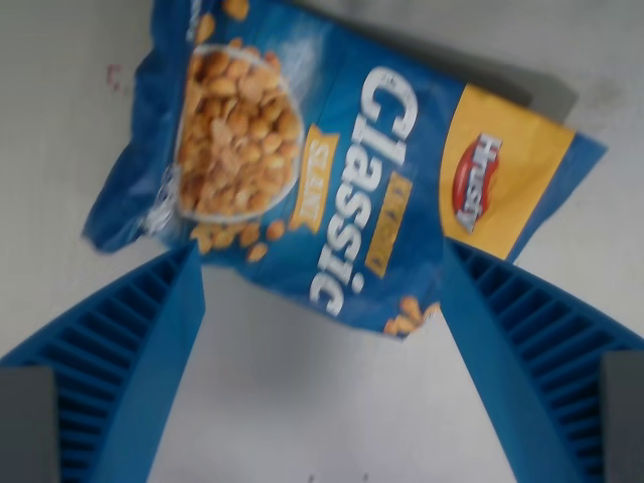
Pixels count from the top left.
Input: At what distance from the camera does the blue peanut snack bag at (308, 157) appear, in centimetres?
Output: 30.5 cm
